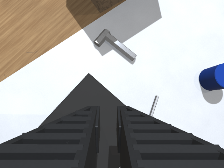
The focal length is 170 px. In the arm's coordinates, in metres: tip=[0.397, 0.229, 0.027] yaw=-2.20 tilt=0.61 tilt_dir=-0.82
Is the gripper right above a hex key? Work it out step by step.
Hex key: pixel (115, 43)
Spot straight below the gripper: (102, 115)
Gap right in the picture ≈ 0.012 m
Gap up in the picture ≈ 0.065 m
Picture right, in the arm's axes = (cos(yaw), sin(yaw)) = (cos(-2.20), sin(-2.20)) = (-0.589, -0.808)
Picture up, in the arm's axes = (-sin(yaw), cos(yaw)) = (0.808, -0.589)
Move = gap right · picture right + gap up · picture up = 0.012 · (-0.589, -0.808) + 0.065 · (0.808, -0.589) = (0.045, -0.048) m
Target = tip + move = (0.397, 0.229) + (0.045, -0.048) = (0.442, 0.181) m
Distance to move = √(0.045² + (-0.048)²) = 0.066 m
Lined up (within 0.02 m)? 0.066 ≥ 0.02, so no
